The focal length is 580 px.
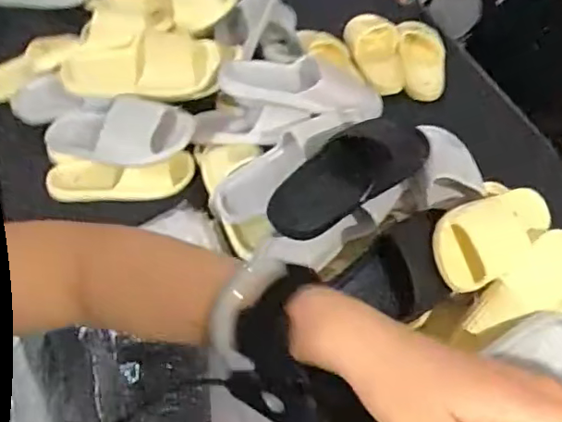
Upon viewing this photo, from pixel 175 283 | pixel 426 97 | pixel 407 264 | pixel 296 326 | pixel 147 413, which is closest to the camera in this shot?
pixel 296 326

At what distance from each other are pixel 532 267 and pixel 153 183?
0.603 metres

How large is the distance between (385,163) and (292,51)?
0.554m

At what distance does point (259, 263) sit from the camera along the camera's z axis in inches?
14.23

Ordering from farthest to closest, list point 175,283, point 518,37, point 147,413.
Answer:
point 518,37, point 147,413, point 175,283

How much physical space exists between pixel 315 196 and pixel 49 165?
519 mm

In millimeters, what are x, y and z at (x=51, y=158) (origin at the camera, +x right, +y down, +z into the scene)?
(-412, -94, 1039)

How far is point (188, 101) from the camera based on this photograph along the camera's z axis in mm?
1022

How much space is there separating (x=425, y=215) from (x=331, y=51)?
0.550m

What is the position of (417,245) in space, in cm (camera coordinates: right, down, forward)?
(18.6, 4.7, 79.1)

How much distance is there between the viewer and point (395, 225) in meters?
0.805

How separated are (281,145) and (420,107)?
0.465 meters

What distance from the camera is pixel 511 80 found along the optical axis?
5.110ft

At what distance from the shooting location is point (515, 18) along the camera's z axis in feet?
4.631

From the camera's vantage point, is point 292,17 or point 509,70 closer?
point 292,17

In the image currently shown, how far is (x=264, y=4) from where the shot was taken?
118.0cm

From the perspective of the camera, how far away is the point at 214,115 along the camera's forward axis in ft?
3.431

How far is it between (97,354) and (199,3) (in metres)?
0.687

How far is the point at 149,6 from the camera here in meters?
1.193

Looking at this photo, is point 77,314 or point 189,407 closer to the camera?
point 77,314

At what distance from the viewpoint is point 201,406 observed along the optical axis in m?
0.687

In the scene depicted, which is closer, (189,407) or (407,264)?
(189,407)

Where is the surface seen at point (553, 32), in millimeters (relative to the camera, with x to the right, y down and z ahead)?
(665, -434, 1416)
